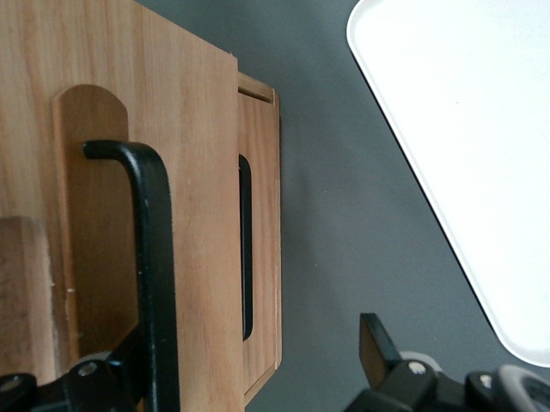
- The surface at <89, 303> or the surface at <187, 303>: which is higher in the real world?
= surface at <89, 303>
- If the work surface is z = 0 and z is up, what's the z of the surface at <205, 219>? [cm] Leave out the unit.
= 20.6
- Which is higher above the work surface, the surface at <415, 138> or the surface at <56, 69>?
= surface at <56, 69>
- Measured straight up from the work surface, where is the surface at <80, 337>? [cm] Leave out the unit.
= 28.6
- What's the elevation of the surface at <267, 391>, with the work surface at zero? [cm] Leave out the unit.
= 0.0
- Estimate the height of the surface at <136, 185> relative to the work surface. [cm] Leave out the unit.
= 27.9
